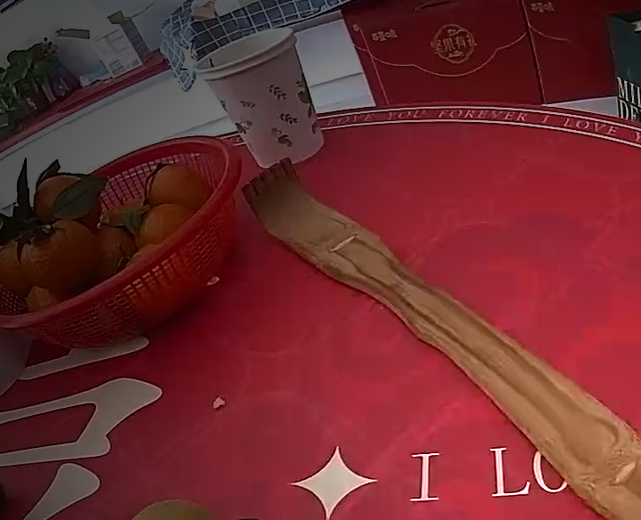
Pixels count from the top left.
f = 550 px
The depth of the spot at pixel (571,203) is 260mm.
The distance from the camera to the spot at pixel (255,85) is 338mm.
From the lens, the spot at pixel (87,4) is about 1655mm away.
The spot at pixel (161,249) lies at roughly 231mm from the camera.
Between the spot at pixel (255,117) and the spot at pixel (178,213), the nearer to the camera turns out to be the spot at pixel (178,213).
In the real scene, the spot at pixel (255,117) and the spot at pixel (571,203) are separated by 199mm, point to point.
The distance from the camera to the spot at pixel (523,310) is 213mm.
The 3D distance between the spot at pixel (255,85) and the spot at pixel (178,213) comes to 105mm.
